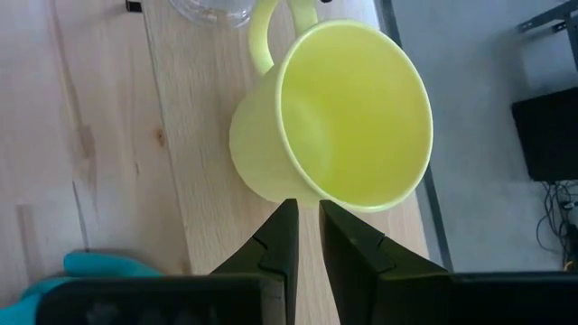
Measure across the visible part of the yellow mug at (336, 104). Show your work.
Real size ≈ 8.2 cm
Edge pixels: (319, 199), (352, 21)
Size in pixels = √((352 − 319)² + (199 − 21)²) = 181 px
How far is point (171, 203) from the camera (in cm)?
30.9
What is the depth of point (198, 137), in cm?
18.5
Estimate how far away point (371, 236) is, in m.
0.076
